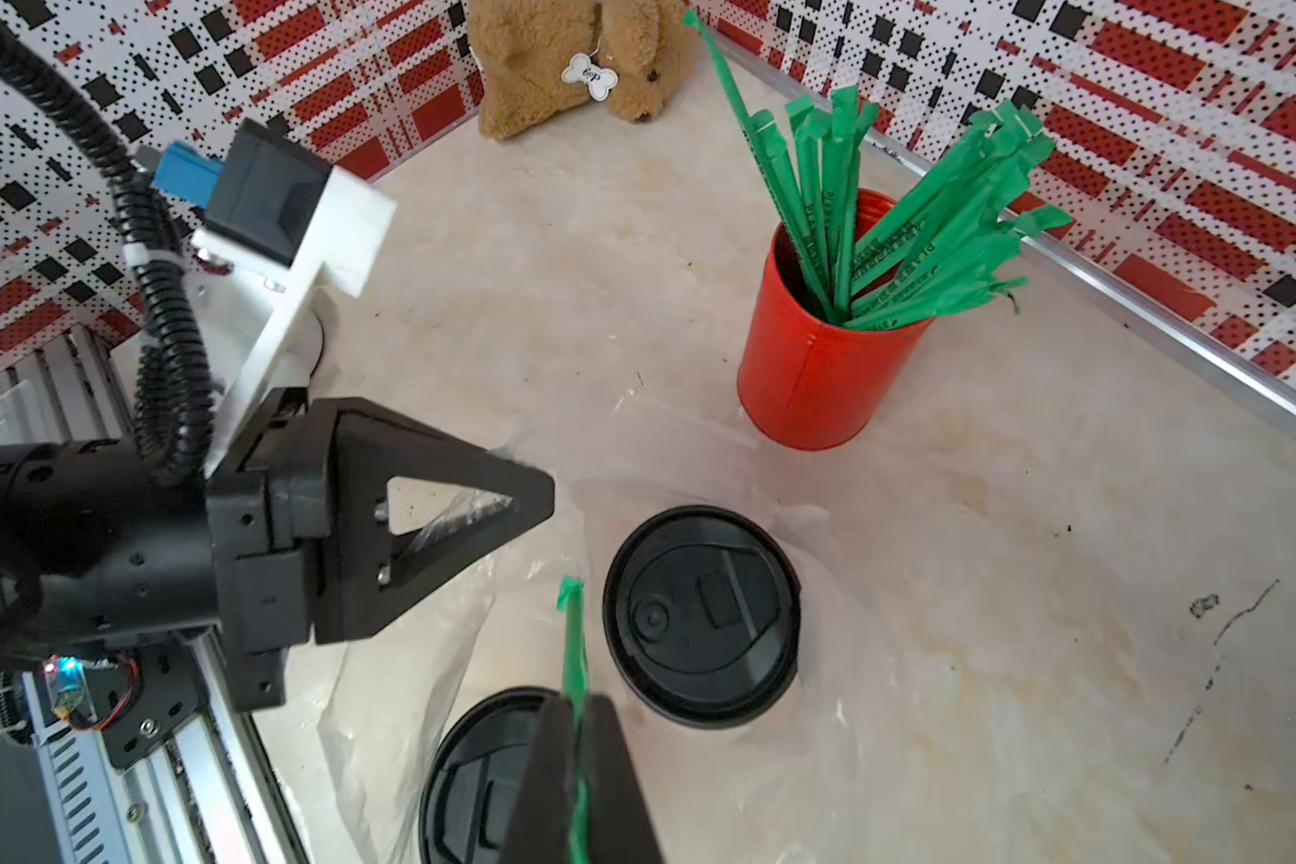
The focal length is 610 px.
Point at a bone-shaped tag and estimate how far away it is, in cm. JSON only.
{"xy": [589, 75], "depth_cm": 60.4}
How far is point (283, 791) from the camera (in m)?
0.416
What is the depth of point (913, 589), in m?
0.420
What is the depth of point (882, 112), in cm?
62.5
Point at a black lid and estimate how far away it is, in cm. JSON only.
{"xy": [703, 606], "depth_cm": 25.9}
